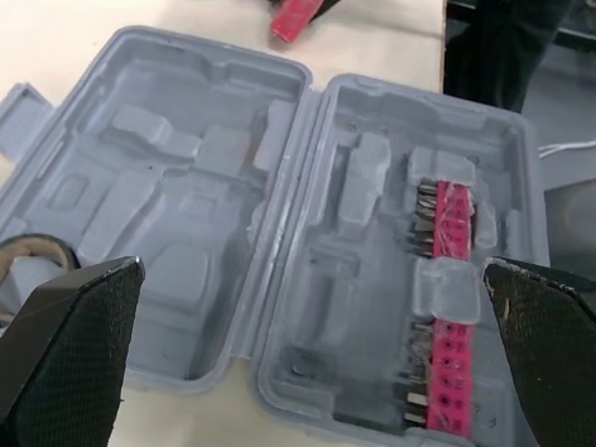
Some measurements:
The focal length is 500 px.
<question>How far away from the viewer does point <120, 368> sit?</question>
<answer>8.5 centimetres</answer>
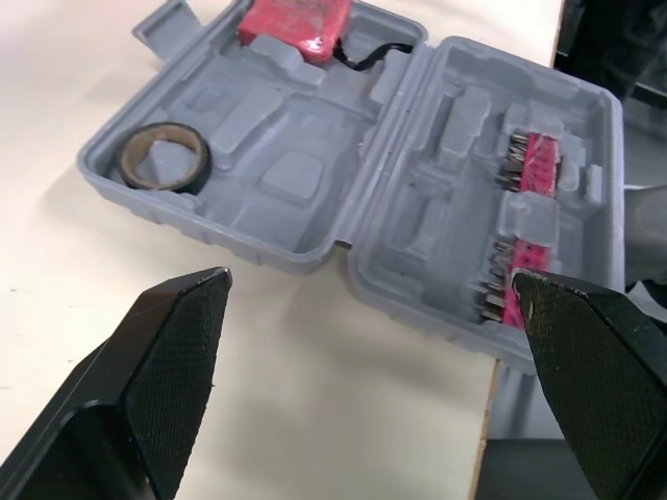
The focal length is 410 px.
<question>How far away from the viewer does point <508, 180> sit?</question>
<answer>22.4 centimetres</answer>
